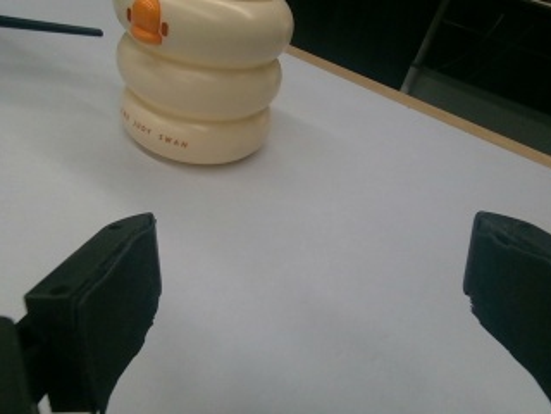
the point at column 412, row 183 distance from viewpoint = 290 mm
the point at column 434, row 125 → the point at column 407, row 368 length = 295 mm
d(the point at column 398, row 382, the holder at column 202, row 78) = 178 mm
larger camera distance the holder at column 202, row 78 or the point at column 231, row 156 = the point at column 231, row 156
the point at column 434, row 125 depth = 391 mm
the point at column 45, row 38 vs the point at column 407, row 368 depth delta = 178 mm
farther of the point at column 398, row 382 and the point at column 310, row 56 = the point at column 310, row 56
